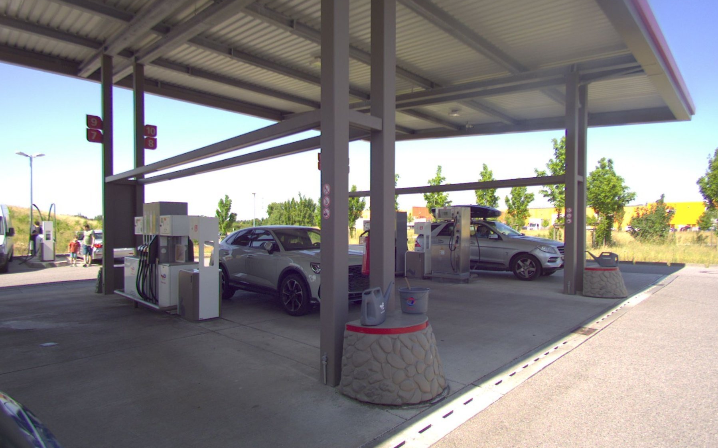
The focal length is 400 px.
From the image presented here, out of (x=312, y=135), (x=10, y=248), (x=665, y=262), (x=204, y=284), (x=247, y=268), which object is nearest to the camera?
(x=312, y=135)

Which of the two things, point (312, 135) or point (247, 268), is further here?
point (247, 268)

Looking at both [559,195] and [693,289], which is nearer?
[693,289]

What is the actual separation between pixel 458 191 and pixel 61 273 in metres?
14.4

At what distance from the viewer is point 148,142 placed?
9.75 metres

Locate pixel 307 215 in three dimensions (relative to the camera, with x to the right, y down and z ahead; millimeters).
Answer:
(-5073, -797, 39173)

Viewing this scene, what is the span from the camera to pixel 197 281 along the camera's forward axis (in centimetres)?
615

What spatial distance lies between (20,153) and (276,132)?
879 inches

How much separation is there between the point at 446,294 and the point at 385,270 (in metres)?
5.27

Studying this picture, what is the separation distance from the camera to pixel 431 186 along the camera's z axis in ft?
106

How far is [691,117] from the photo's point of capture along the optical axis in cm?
1185

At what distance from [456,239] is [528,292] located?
375 centimetres

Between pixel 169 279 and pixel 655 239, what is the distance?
3118cm

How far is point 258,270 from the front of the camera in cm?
739

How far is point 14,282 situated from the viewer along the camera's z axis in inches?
473

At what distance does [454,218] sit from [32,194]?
71.1 ft

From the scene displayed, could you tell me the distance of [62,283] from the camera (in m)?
11.6

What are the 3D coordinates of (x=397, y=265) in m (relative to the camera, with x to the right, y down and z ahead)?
(0.40, 0.42, 4.21)

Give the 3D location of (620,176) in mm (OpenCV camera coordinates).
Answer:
(17523, -3101, 27323)

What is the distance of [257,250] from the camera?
7.66 meters

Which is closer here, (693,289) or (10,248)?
(693,289)

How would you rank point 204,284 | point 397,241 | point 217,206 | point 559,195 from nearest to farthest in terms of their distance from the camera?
point 397,241
point 204,284
point 559,195
point 217,206

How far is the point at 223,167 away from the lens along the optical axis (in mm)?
6617
